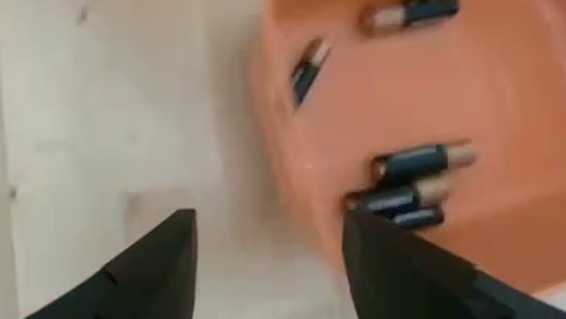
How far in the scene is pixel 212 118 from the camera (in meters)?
0.213

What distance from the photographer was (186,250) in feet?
0.290

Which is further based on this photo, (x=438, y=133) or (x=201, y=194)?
(x=438, y=133)

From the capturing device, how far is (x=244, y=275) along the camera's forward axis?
0.697 feet

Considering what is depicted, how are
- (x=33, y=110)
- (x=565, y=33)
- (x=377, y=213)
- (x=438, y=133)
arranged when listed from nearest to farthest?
(x=33, y=110) < (x=377, y=213) < (x=438, y=133) < (x=565, y=33)

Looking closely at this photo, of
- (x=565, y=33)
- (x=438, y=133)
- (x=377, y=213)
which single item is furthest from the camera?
(x=565, y=33)

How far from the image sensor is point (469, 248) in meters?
0.217

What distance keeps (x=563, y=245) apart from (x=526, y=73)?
101 mm

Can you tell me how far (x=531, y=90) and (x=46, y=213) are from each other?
239 millimetres

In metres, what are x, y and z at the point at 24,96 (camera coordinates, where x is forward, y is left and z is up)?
(0.192, 0.110, 0.027)

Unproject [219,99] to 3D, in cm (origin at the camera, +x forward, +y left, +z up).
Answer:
(21.5, 2.9, 2.7)

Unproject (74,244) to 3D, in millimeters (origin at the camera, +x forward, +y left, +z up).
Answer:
(194, 87, -36)

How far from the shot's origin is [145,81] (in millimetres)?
206

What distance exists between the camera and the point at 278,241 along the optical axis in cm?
21.8

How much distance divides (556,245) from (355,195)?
7.7 cm

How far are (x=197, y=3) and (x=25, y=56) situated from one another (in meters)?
0.079

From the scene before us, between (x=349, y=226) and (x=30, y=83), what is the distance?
0.515ft

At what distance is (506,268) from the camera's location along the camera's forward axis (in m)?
0.185

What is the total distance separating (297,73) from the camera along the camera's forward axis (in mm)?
223

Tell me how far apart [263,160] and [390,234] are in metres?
0.128

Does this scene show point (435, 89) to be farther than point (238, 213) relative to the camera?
Yes

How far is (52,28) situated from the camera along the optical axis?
0.197 m

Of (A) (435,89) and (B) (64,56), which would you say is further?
(A) (435,89)
